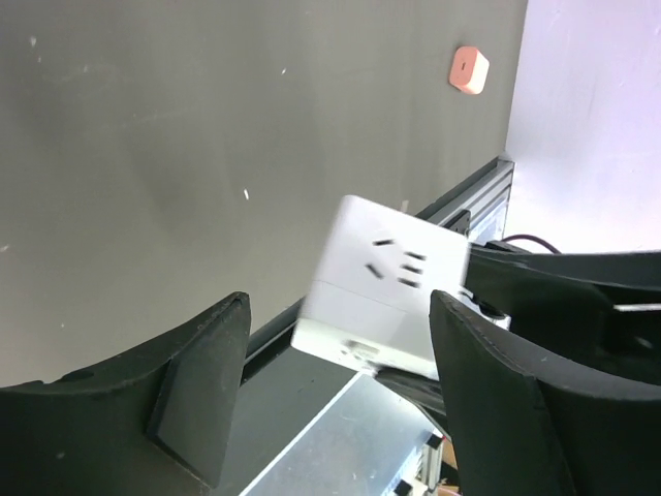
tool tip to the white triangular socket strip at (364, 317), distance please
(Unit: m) approx 0.013m
